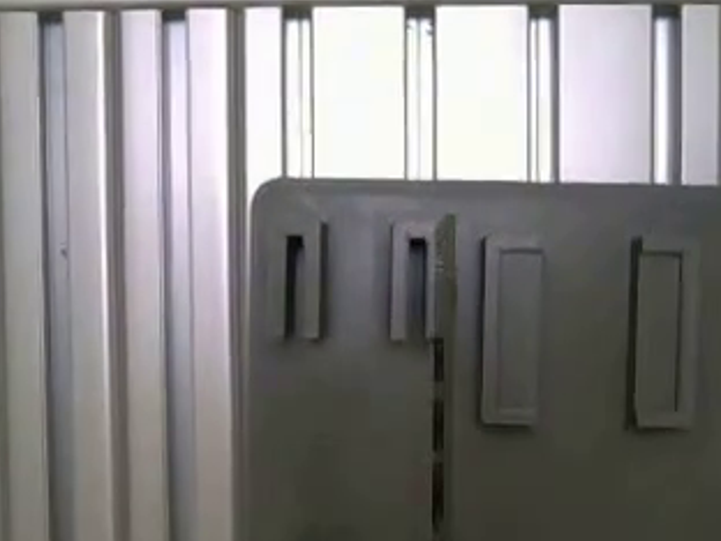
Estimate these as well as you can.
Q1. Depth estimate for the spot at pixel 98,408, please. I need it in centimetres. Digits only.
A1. 29.5

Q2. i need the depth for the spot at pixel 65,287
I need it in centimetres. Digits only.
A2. 29.8

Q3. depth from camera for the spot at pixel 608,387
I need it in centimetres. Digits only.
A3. 28.4

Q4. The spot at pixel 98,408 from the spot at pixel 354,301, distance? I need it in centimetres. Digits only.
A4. 9.1

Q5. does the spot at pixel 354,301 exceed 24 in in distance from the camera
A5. no

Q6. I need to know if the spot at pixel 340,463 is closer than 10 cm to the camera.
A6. no

